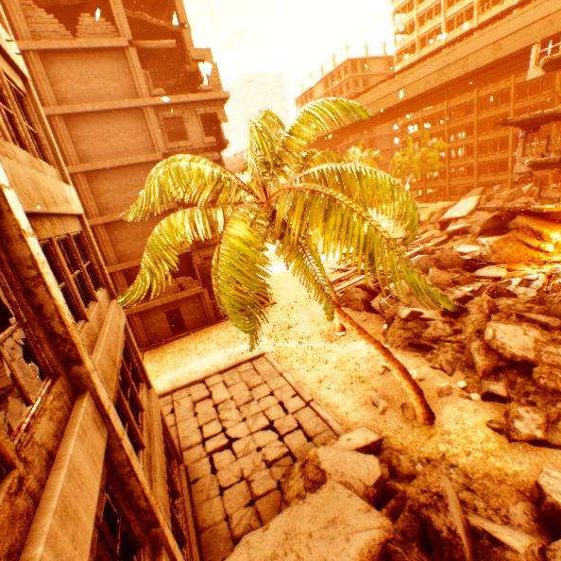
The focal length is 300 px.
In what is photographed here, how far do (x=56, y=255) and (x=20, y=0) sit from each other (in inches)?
808

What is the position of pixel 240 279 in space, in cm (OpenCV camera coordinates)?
(-86, -2, 648)

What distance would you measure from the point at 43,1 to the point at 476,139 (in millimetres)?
52964

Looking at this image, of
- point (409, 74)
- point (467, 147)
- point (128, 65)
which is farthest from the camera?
point (467, 147)

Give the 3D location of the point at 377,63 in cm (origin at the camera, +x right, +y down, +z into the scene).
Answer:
(2119, -4733, 6763)

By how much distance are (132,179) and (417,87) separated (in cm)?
3600

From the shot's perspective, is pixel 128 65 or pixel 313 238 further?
pixel 128 65

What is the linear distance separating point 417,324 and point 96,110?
21562mm

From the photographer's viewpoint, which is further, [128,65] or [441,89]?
[441,89]

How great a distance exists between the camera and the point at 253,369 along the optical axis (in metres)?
15.4

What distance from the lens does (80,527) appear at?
256 centimetres

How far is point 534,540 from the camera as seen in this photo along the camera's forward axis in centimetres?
628

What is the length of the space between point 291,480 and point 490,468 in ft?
18.3

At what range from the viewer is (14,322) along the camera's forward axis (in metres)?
3.30

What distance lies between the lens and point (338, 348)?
16164mm

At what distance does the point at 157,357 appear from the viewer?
2043 cm

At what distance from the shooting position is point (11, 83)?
6.06 m

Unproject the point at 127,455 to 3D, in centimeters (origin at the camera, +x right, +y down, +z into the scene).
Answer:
(-220, 253, 427)

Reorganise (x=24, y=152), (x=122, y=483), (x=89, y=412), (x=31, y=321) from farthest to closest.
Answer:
(x=24, y=152), (x=122, y=483), (x=89, y=412), (x=31, y=321)

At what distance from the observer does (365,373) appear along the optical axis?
13.3m

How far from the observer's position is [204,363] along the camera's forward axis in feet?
57.1

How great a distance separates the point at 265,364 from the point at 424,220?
4193cm

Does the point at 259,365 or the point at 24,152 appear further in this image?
the point at 259,365
